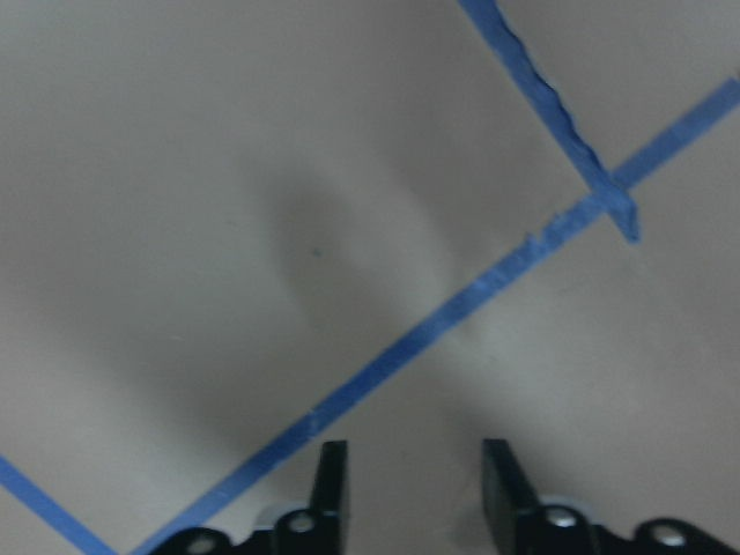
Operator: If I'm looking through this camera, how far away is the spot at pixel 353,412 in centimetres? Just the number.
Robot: 20.9
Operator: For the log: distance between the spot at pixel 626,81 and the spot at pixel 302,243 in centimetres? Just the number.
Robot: 12.4
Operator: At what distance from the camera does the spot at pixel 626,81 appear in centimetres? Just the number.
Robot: 18.2
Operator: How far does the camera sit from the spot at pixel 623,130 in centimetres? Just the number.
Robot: 18.6
